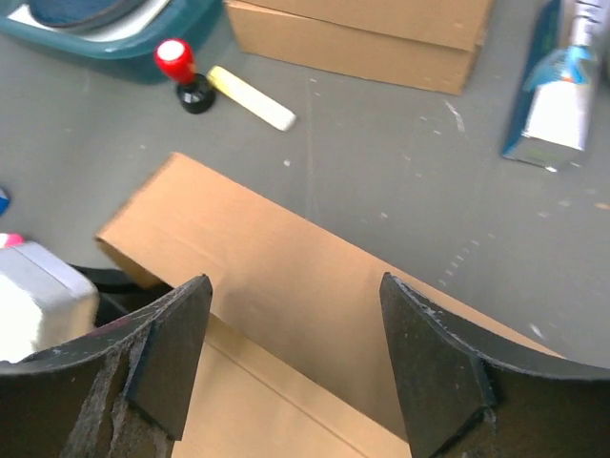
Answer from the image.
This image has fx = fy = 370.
Depth order question: does the point at 246,437 come after the point at 460,165 going away from the camera? Return JSON. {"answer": false}
Depth order question: does the point at 152,193 come after the point at 484,207 going away from the camera? Return JSON. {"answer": false}
Depth order question: does the point at 399,431 come after the point at 458,419 going away from the camera? Return JSON. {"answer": true}
Estimate depth: the point at 389,135. I need it in cm. Return JSON. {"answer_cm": 38.4}
What's the distance between the point at 484,207 and the point at 246,437, in cm? Return JSON. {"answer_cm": 28.2}
